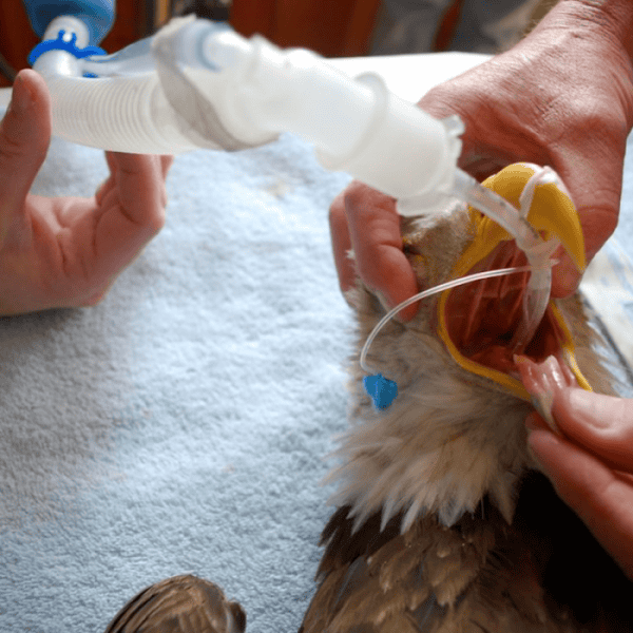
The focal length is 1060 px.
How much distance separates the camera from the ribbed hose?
From the viewpoint of this photo, the ribbed hose is 0.361m away.
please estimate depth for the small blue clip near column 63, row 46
The small blue clip near column 63, row 46 is at a depth of 0.468m.
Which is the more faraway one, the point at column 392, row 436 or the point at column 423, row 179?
Of the point at column 392, row 436 and the point at column 423, row 179, the camera is farther from the point at column 392, row 436.
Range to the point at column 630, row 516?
Judging by eye, the point at column 630, row 516 is 0.358m from the camera.
